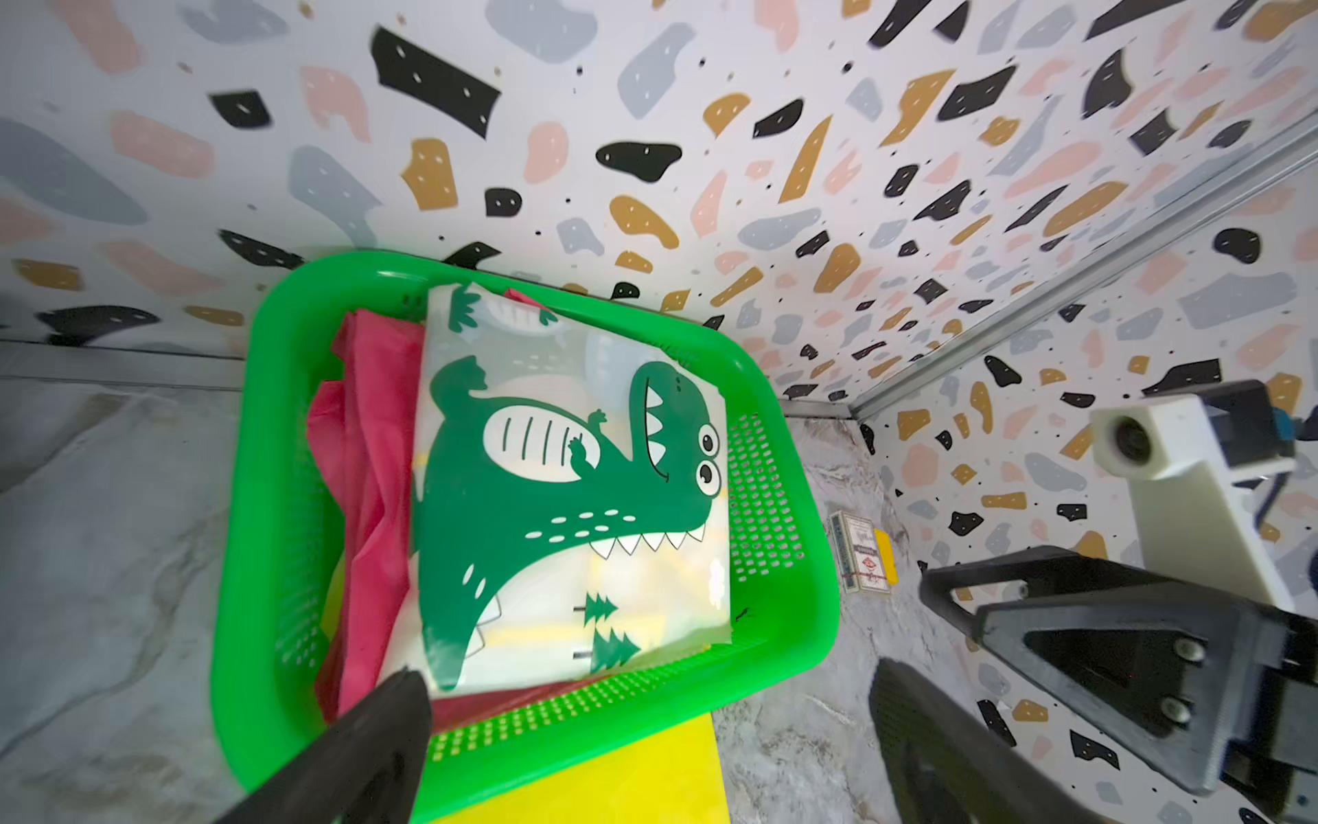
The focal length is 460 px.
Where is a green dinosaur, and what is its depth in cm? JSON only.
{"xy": [533, 487], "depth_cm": 24.4}
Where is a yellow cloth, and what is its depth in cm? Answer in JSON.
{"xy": [615, 779], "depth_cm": 28.9}
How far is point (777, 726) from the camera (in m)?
0.389
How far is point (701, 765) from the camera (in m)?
0.320
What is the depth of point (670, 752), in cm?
31.3
